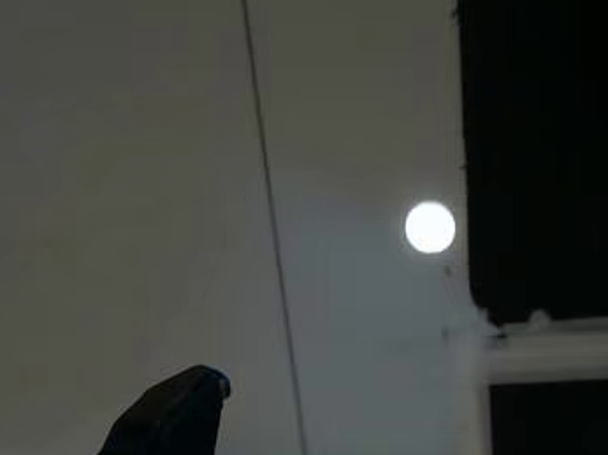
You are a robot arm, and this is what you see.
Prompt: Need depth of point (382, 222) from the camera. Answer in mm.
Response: 711mm

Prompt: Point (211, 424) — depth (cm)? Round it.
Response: 10cm

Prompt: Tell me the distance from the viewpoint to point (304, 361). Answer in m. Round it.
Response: 0.77m

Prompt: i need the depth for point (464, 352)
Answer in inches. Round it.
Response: 28in

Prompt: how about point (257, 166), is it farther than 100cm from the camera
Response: No

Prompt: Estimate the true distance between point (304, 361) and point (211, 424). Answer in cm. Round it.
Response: 67cm

